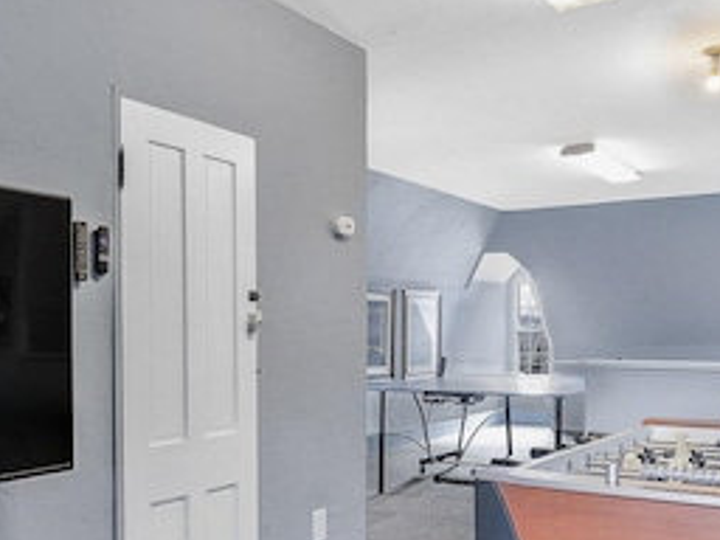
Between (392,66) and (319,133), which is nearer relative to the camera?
(319,133)

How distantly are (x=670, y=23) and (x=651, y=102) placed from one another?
127 cm

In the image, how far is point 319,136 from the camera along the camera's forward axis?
3.43 metres

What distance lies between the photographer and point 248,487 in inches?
113

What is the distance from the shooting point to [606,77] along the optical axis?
14.4ft

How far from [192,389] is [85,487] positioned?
53 cm

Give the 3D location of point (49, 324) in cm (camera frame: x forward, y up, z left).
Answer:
(198, -14, 79)

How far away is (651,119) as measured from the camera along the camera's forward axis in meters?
5.24

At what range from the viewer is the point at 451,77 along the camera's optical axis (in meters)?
4.30

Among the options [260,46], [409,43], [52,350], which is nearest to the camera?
[52,350]

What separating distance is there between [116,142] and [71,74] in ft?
0.75

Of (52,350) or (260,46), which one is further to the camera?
(260,46)

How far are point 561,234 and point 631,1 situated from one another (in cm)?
541

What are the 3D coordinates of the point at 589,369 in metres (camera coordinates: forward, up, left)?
(3.67, -0.47, -1.02)

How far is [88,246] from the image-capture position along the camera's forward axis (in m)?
2.34

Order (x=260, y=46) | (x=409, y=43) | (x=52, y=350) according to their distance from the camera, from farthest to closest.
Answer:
1. (x=409, y=43)
2. (x=260, y=46)
3. (x=52, y=350)

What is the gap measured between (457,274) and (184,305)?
657 cm

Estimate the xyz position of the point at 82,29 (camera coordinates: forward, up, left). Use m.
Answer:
(2.42, 0.69, 0.82)

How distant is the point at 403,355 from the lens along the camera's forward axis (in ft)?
26.9

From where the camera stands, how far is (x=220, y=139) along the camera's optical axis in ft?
9.46

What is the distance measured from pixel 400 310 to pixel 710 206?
302 cm

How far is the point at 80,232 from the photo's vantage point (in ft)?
7.60
